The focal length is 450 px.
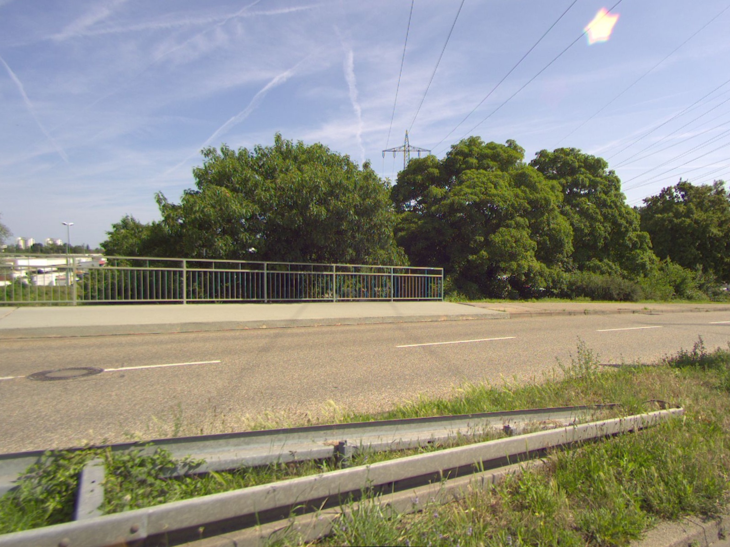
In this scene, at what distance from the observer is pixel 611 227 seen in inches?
1160

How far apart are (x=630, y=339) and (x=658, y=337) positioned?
1161mm

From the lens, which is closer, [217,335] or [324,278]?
[217,335]

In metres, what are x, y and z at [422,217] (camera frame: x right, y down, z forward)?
(3.35, -3.10, 25.94)

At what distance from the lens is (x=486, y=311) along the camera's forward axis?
15383 millimetres

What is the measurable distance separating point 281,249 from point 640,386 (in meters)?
11.1

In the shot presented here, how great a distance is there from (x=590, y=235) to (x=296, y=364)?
2647 centimetres

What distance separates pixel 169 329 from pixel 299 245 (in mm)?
5420

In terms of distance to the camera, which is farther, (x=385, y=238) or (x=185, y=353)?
(x=385, y=238)

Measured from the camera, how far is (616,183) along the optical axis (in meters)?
30.8

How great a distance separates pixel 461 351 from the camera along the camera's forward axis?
824cm

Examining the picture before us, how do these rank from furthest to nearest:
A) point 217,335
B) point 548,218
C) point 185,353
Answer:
point 548,218, point 217,335, point 185,353

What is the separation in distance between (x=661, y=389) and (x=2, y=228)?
80585 mm

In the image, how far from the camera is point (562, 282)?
2697 cm

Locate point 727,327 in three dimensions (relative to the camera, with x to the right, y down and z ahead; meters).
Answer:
(10.70, 1.55, 12.83)

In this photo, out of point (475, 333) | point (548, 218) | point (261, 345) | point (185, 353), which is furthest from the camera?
point (548, 218)

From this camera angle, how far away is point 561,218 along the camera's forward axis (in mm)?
27452

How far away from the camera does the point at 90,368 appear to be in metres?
6.68

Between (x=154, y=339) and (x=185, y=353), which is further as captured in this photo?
(x=154, y=339)

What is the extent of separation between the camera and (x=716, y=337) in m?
10.6

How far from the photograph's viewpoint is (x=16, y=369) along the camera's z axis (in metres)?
6.49

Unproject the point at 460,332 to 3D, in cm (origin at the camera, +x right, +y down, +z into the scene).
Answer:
(237, 141, 1103)

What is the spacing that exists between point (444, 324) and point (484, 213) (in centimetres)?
1751
